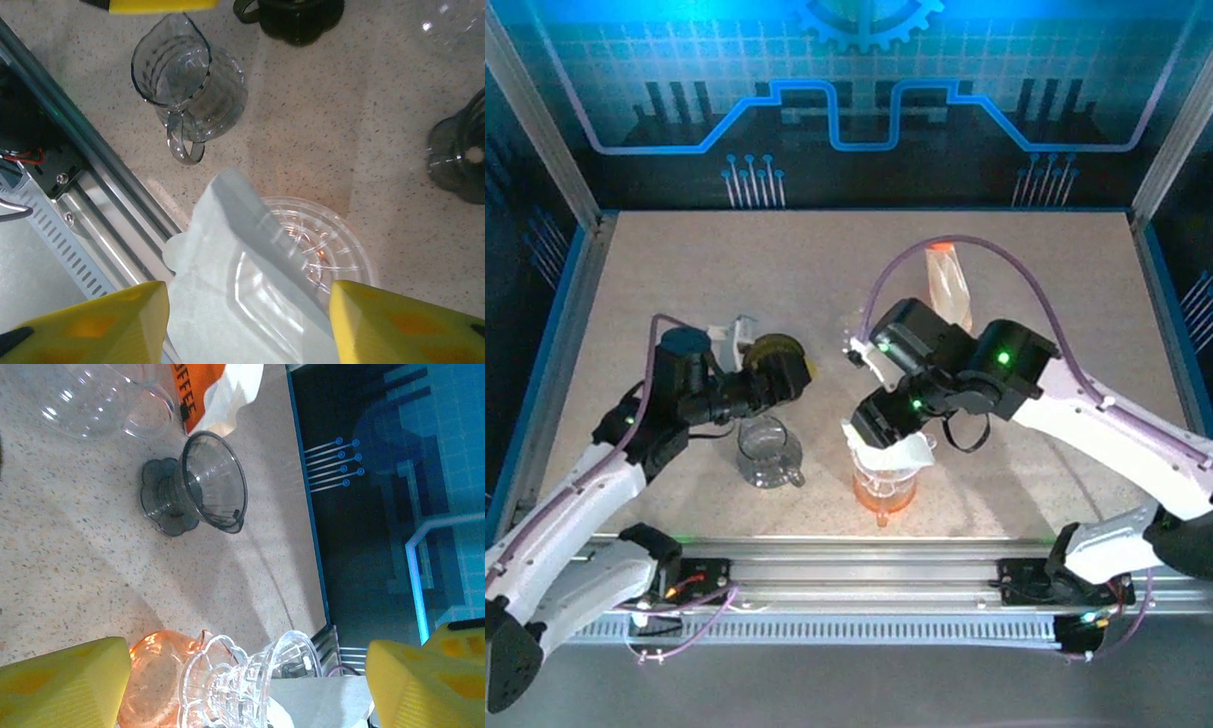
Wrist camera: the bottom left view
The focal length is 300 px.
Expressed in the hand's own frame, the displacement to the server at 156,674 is 0.09 m left, 0.19 m down and 0.14 m forward.
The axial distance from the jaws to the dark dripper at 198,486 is 0.28 m.
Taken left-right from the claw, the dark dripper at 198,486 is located 0.06 m left.
